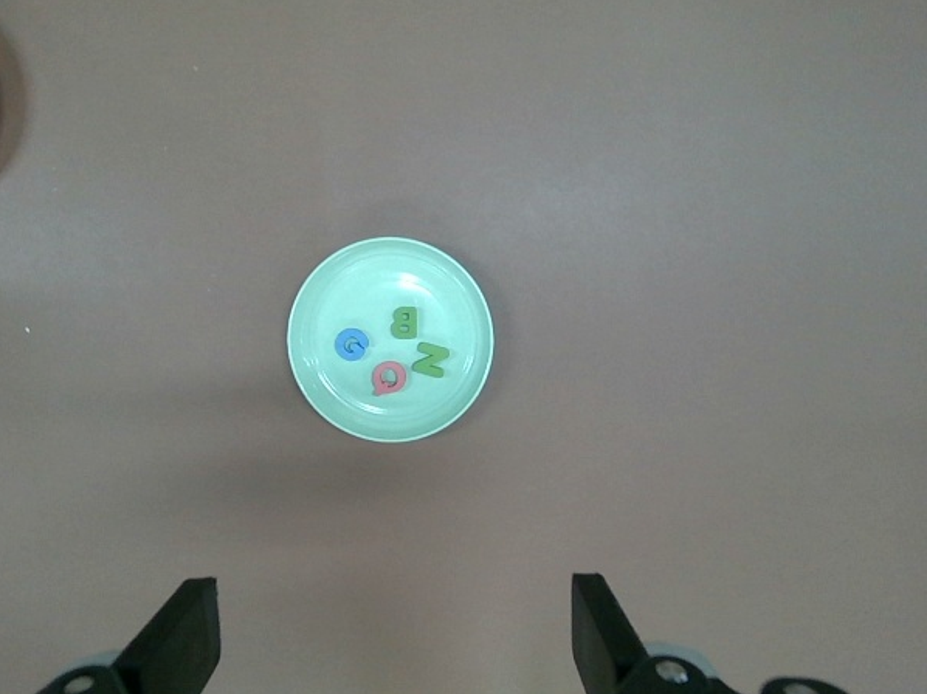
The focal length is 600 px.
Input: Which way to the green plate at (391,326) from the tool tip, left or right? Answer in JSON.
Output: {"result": "left"}
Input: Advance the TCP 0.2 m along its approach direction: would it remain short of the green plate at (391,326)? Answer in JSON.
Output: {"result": true}
